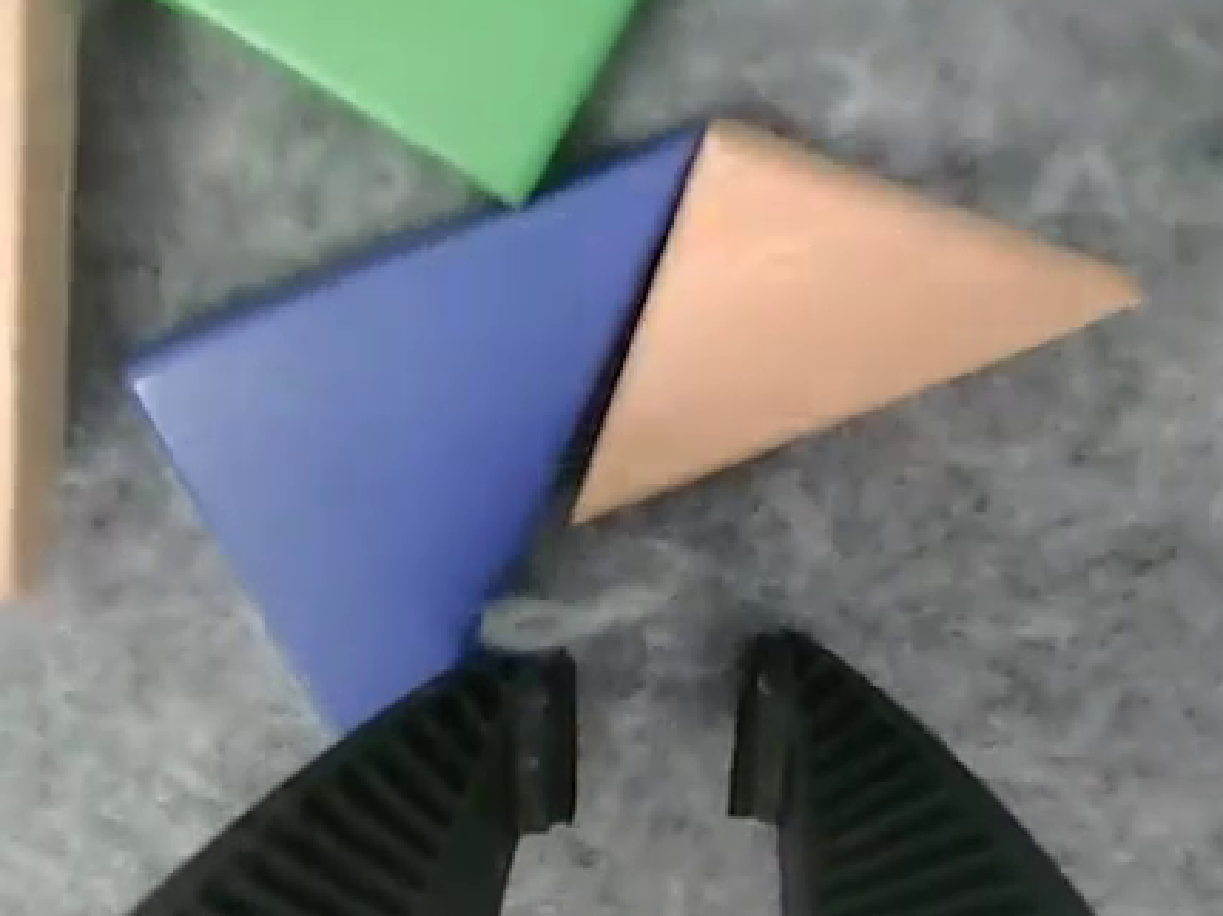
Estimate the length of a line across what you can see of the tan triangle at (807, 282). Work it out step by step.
Real size ≈ 2.6 cm
Edge pixels: (747, 125), (859, 414)
Size in the image = sqrt((859 - 747)^2 + (414 - 125)^2) = 310 px
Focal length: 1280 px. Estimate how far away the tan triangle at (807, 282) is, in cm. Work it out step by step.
Distance from the camera = focal length * real size / size in the image = 1280 * 2.6 / 310 = 10.7 cm
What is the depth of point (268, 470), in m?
0.112
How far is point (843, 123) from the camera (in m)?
0.110
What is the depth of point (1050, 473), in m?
0.124
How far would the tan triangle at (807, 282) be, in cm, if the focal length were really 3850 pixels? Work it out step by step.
Distance from the camera = focal length * real size / size in the image = 3850 * 2.6 / 310 = 32.3 cm
